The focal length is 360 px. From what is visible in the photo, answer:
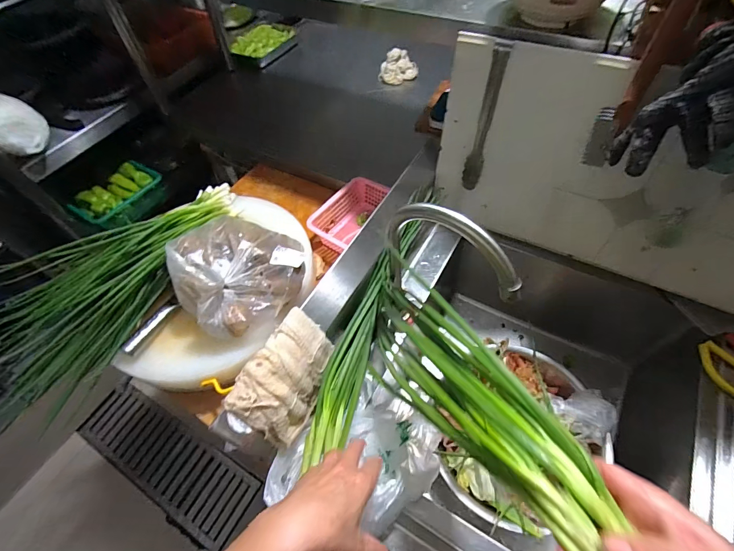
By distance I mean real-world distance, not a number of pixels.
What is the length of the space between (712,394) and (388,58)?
106.4 centimetres

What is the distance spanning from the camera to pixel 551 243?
0.63 m

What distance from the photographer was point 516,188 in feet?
2.01

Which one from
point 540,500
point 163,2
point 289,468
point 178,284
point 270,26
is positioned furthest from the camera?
point 270,26

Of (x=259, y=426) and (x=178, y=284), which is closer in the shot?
(x=259, y=426)

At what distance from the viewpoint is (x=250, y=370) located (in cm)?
41.8

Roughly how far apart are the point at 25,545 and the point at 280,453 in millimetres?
1200

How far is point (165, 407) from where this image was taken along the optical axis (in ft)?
4.32

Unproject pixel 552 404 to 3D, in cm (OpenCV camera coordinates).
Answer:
(31.2, 21.8, 60.5)

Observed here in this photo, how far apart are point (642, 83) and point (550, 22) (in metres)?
0.14

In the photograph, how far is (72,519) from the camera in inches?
43.55

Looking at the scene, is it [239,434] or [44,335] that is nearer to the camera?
[239,434]

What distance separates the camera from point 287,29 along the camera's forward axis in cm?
117.9

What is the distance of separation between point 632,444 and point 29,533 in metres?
1.61

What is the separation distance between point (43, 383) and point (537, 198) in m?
1.48

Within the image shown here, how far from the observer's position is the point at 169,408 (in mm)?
1322

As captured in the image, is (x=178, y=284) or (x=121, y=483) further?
(x=121, y=483)

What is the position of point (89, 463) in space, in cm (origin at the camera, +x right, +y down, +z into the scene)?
(-92.6, 62.6, 120.2)

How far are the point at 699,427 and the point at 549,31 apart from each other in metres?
0.56

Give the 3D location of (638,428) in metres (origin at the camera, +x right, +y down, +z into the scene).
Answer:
(0.519, 0.292, 0.688)

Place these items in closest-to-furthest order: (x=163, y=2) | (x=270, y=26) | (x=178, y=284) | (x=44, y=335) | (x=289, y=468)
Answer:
1. (x=289, y=468)
2. (x=178, y=284)
3. (x=163, y=2)
4. (x=44, y=335)
5. (x=270, y=26)

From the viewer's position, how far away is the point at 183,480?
1.21 meters

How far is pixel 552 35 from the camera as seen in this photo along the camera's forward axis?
1.489 ft
